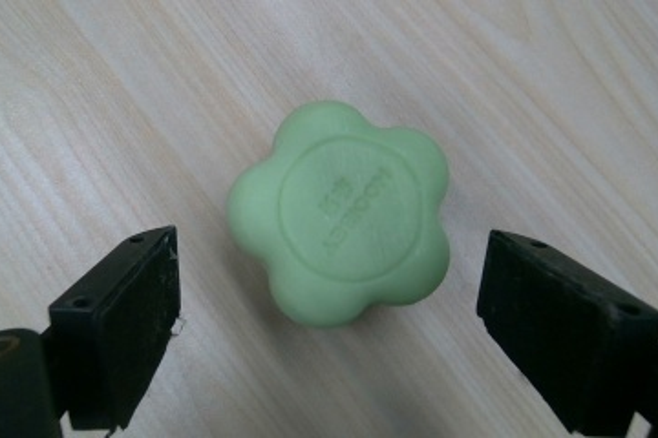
**Question:** How wide should I open the fingers to get around the green soap at [335, 205], in cm?
**Answer:** 5.6 cm

